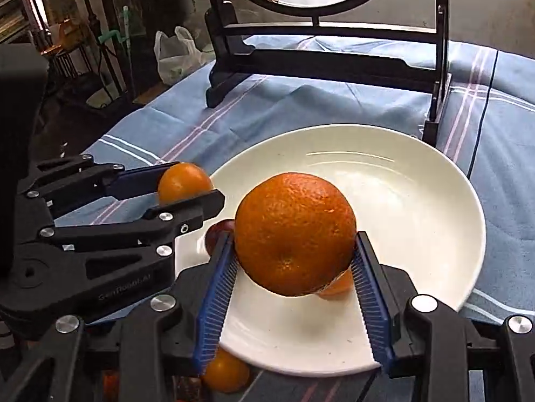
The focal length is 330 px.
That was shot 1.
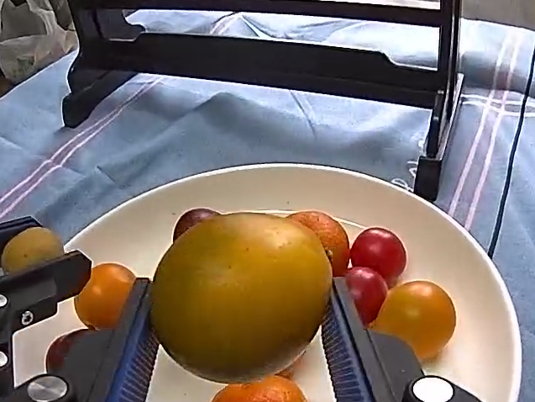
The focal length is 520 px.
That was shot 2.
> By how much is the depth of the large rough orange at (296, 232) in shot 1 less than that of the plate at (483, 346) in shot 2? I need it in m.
0.111
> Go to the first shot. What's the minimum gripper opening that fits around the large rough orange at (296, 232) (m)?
0.041
